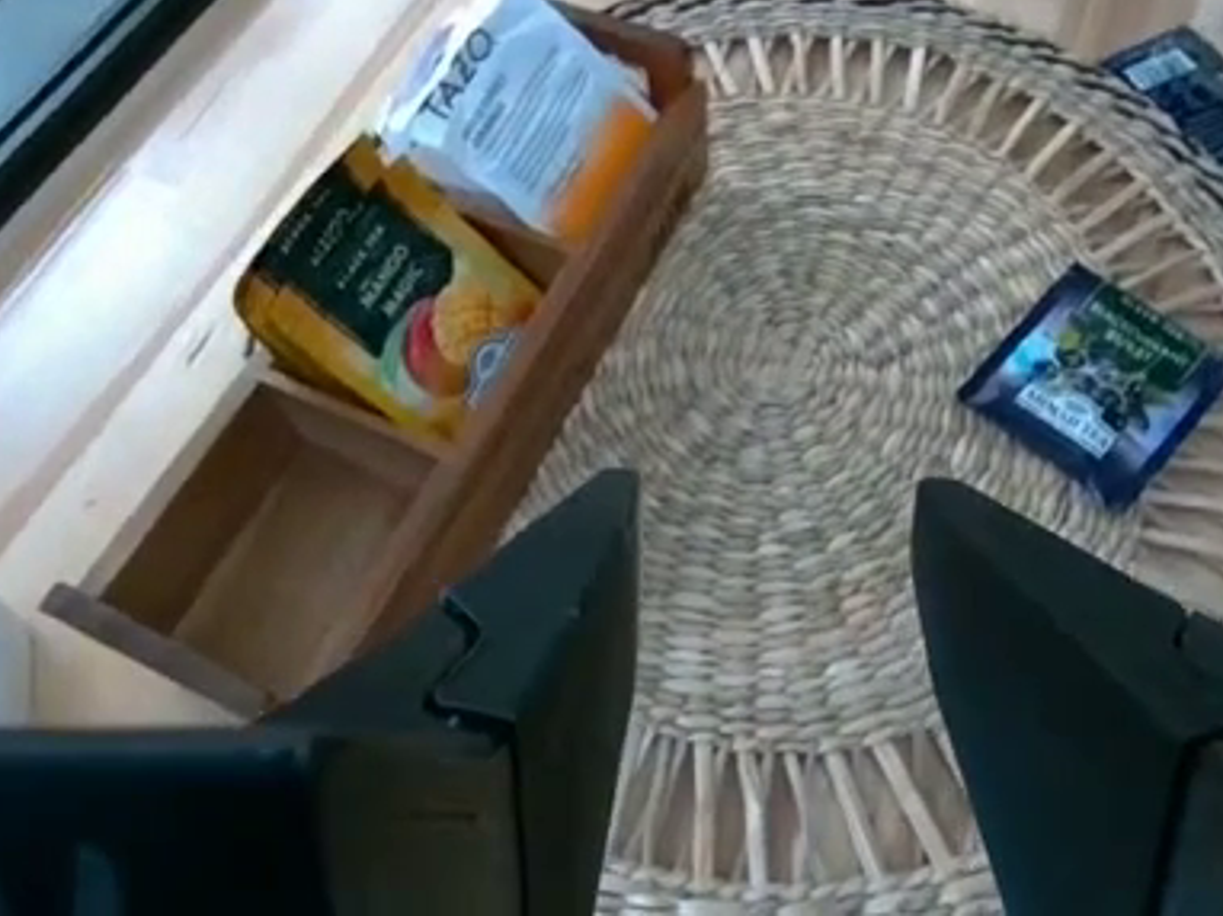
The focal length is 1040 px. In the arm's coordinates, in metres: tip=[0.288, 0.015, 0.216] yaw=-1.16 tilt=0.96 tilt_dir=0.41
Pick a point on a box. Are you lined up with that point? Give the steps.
Box: pixel (395, 437)
Where the gripper would land, going straight down: (745, 860)
Offset right in the picture: about -0.098 m
Offset up in the picture: about 0.101 m
Picture right, in the arm's axes = (cos(yaw), sin(yaw)) = (cos(-1.16), sin(-1.16)) = (0.399, -0.917)
Picture up, in the arm's axes = (-sin(yaw), cos(yaw)) = (0.917, 0.399)
Move = offset right * picture right + offset up * picture up = -0.098 * (0.399, -0.917) + 0.101 * (0.917, 0.399) = (0.054, 0.130) m
Target = tip + move = (0.288, 0.015) + (0.054, 0.130) = (0.342, 0.145) m
Distance to move = sqrt(0.054^2 + 0.130^2) = 0.141 m
Lined up (within 0.02 m)? 0.141 >= 0.02, so no
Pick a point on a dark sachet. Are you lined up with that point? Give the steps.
Dark sachet: pixel (1102, 376)
Where the gripper would land, going straight down: (745, 860)
Offset right in the picture: about 0.119 m
Offset up in the picture: about 0.140 m
Picture right, in the arm's axes = (cos(yaw), sin(yaw)) = (cos(-1.16), sin(-1.16)) = (0.399, -0.917)
Picture up, in the arm's axes = (-sin(yaw), cos(yaw)) = (0.917, 0.399)
Move = offset right * picture right + offset up * picture up = 0.119 * (0.399, -0.917) + 0.140 * (0.917, 0.399) = (0.176, -0.053) m
Target = tip + move = (0.288, 0.015) + (0.176, -0.053) = (0.464, -0.038) m
Distance to move = sqrt(0.176^2 + (-0.053)^2) = 0.184 m
Lined up (within 0.02 m)? 0.184 >= 0.02, so no
